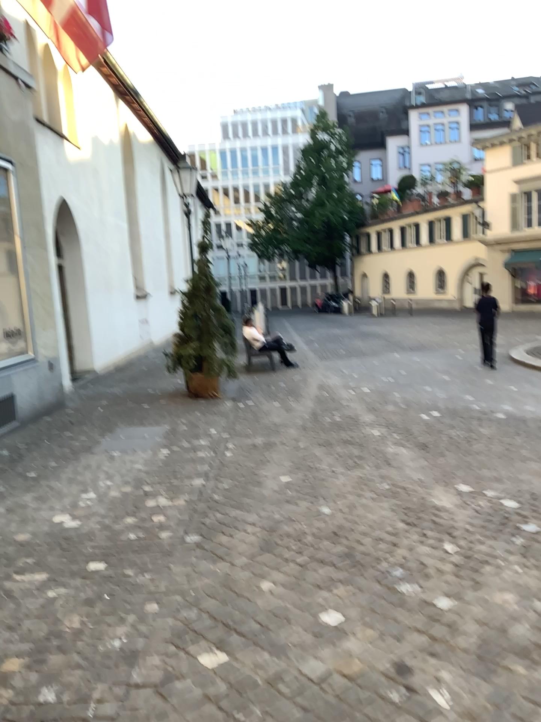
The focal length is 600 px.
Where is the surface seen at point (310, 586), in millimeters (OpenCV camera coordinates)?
(215, 1236, 3176)

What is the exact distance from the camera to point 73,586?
3.35 meters

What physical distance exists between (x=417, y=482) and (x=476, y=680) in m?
2.56

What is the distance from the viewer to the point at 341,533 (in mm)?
3904

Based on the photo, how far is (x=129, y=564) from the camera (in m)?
3.62

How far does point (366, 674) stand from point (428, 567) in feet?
3.46

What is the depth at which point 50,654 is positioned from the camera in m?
2.65

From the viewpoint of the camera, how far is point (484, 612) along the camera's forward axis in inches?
109

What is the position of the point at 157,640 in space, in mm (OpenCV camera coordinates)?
(-505, 1300, 2717)

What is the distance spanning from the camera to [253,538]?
3926 mm

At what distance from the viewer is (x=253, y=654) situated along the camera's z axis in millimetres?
2562

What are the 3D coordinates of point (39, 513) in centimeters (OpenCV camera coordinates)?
(-180, 126, 471)

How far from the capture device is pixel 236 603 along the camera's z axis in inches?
119

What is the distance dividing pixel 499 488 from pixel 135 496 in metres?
2.88

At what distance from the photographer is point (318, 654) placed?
99.5 inches
